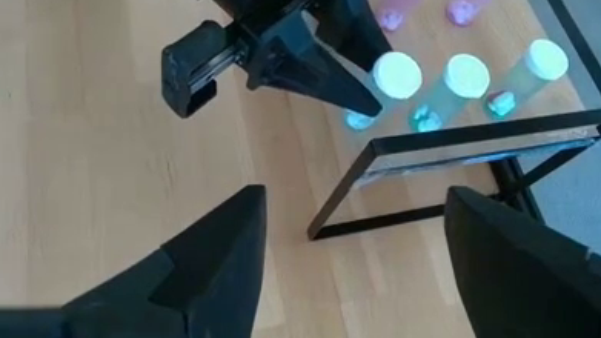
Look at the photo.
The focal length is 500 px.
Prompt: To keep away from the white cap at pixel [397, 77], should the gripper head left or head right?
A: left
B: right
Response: A

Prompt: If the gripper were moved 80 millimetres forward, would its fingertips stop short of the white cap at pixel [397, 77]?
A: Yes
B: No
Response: A

